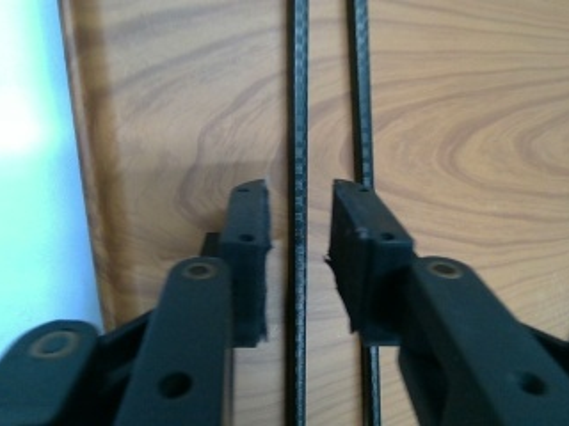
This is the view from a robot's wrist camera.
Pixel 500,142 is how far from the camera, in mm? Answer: 166 millimeters
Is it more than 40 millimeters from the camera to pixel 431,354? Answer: yep
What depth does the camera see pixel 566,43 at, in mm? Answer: 186 millimeters
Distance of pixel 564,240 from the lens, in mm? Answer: 187 millimeters
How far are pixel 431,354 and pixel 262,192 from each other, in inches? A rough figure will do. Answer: 2 inches
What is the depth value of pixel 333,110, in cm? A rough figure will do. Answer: 13 centimeters
